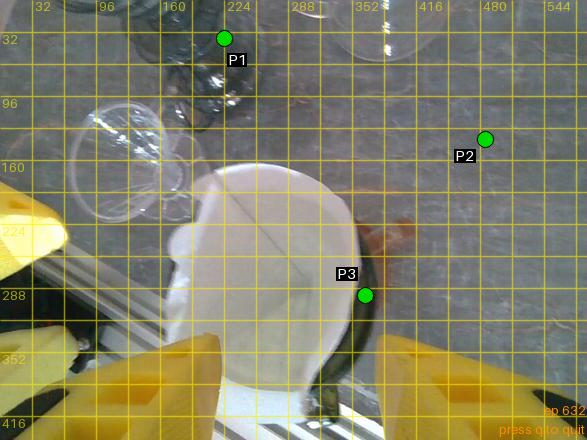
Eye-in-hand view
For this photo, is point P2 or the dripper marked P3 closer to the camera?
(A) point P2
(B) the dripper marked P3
(B)
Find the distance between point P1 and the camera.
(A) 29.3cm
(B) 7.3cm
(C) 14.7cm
(A)
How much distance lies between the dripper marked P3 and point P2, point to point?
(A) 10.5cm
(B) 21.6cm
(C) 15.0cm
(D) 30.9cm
(B)
